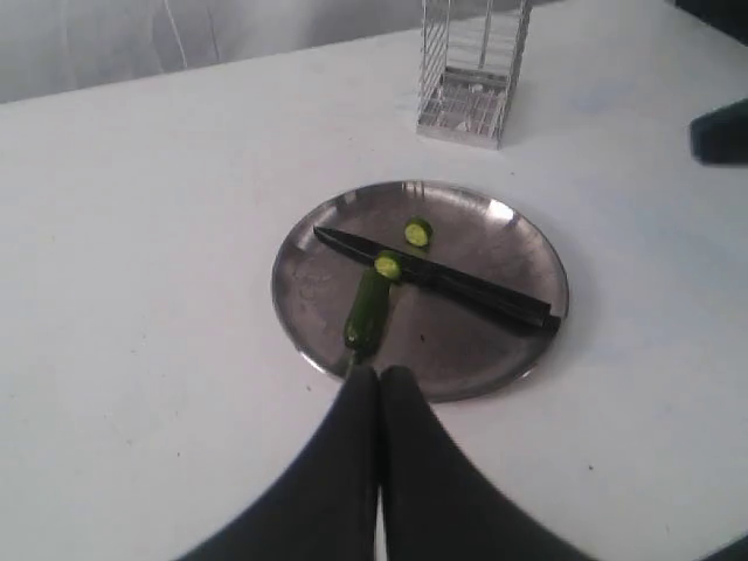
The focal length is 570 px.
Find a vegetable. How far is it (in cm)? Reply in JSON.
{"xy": [368, 313], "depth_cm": 46.4}
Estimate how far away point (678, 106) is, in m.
0.729
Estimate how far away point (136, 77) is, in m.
0.818
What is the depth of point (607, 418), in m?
0.422
